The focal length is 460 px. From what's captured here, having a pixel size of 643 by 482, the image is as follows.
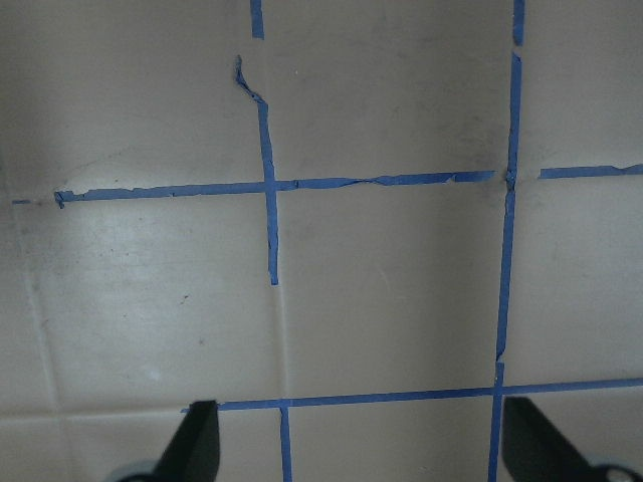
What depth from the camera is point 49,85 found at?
1.385 ft

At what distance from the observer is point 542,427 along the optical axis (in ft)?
0.41

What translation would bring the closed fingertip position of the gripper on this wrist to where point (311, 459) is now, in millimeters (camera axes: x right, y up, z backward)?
(-29, -192, -367)

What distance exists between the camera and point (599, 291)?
490 mm

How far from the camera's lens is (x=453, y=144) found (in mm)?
448

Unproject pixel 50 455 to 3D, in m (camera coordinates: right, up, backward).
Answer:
(-0.309, -0.243, -0.514)

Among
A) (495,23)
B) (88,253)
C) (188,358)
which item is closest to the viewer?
(495,23)

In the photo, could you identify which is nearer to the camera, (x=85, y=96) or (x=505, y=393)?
(x=85, y=96)

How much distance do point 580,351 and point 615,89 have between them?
27.4 cm

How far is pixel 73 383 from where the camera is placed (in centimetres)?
49.4

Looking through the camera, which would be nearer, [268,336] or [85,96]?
[85,96]

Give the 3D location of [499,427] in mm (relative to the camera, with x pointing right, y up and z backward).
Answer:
(195, -215, -525)

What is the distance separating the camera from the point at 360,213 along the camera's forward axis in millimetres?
461

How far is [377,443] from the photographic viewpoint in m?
0.53

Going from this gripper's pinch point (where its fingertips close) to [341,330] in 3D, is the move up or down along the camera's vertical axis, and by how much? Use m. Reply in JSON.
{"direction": "down", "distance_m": 0.038}

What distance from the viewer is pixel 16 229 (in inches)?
17.82

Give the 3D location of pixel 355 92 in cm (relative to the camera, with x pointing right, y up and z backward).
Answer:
(2.6, 13.5, -43.3)

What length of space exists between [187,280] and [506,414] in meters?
0.38

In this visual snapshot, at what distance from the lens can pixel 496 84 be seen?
1.430 feet

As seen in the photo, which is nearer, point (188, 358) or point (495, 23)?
point (495, 23)

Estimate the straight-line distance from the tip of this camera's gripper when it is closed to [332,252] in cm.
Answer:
31.3

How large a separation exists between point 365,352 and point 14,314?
365 mm

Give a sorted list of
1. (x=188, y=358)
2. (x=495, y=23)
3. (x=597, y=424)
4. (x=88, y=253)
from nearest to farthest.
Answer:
(x=495, y=23)
(x=88, y=253)
(x=188, y=358)
(x=597, y=424)

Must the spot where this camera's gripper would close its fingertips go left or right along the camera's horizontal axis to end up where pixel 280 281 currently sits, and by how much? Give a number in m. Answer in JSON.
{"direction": "left", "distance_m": 0.059}

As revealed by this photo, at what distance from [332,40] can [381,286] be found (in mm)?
243

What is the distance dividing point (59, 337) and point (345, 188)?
1.095 ft

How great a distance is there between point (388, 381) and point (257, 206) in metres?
0.24
